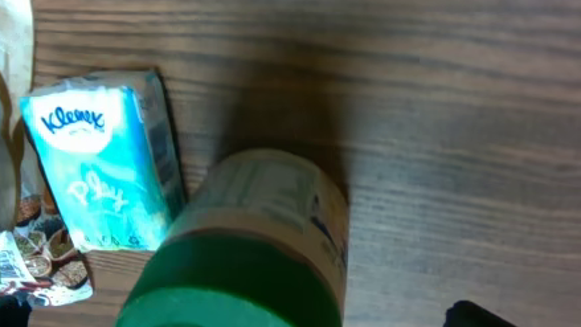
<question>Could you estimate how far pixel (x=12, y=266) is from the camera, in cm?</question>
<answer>About 20.0 cm from the camera.</answer>
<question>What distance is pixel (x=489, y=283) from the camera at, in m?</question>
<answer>The camera is 0.193 m from pixel (x=489, y=283).</answer>
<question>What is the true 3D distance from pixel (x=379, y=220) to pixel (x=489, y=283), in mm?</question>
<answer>Roughly 55 mm in a straight line.</answer>
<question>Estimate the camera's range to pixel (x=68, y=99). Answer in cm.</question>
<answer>Maybe 15.5 cm.</answer>
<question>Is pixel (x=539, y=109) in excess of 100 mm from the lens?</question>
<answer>yes</answer>
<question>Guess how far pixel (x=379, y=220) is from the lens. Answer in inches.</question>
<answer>It's about 7.4 in away.</answer>
